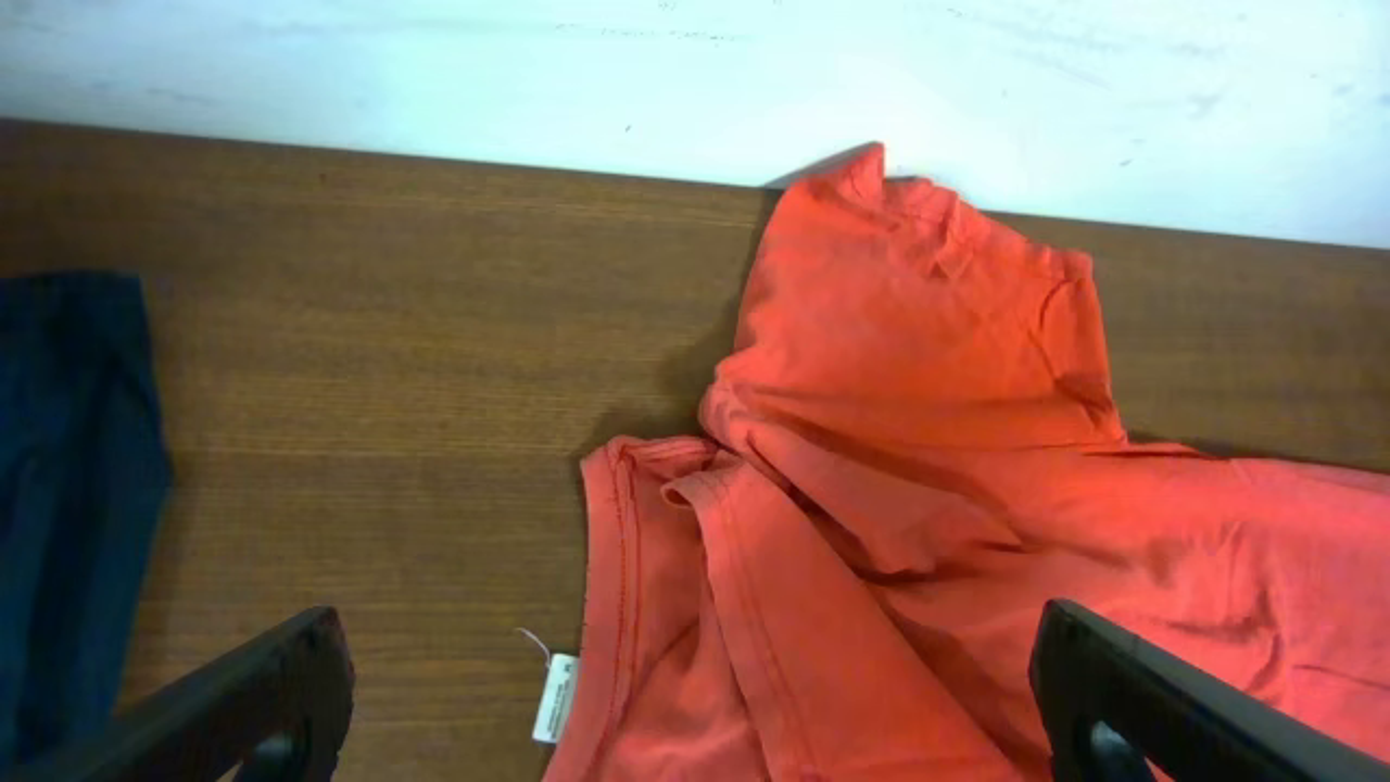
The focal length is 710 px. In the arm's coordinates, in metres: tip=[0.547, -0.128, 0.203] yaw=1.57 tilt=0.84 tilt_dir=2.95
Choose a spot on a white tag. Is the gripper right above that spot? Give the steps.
White tag: pixel (552, 700)
Going straight down, the gripper lands at: (588, 654)
Gap right in the picture: about -0.012 m
Gap up in the picture: about -0.017 m
Picture right, in the arm's axes = (cos(yaw), sin(yaw)) = (cos(1.57), sin(1.57)) = (0.001, 1.000)
Picture up, in the arm's axes = (-sin(yaw), cos(yaw)) = (-1.000, 0.001)
Move = gap right * picture right + gap up * picture up = -0.012 * (0.001, 1.000) + (-0.017) * (-1.000, 0.001) = (0.017, -0.012) m
New position = tip + move = (0.547, -0.128) + (0.017, -0.012) = (0.564, -0.140) m
Distance to move = sqrt(0.017^2 + (-0.012)^2) = 0.021 m
Lined up (within 0.02 m)? 0.021 >= 0.02, so no
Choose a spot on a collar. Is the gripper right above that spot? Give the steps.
Collar: pixel (924, 218)
Going straight down, the gripper lands at: (588, 654)
Gap right in the picture: about 0.159 m
Gap up in the picture: about 0.214 m
Picture right, in the arm's axes = (cos(yaw), sin(yaw)) = (cos(1.57), sin(1.57)) = (0.001, 1.000)
Picture up, in the arm's axes = (-sin(yaw), cos(yaw)) = (-1.000, 0.001)
Move = gap right * picture right + gap up * picture up = 0.159 * (0.001, 1.000) + 0.214 * (-1.000, 0.001) = (-0.214, 0.159) m
New position = tip + move = (0.547, -0.128) + (-0.214, 0.159) = (0.333, 0.031) m
Distance to move = sqrt((-0.214)^2 + 0.159^2) = 0.267 m
Lined up (within 0.02 m)? 0.267 >= 0.02, so no
